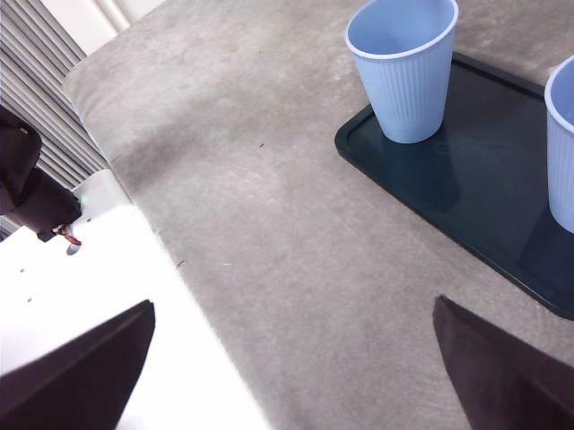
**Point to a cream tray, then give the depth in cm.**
Not found.

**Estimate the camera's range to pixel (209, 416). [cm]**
30.1

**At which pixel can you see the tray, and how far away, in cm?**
(474, 170), 34.0 cm

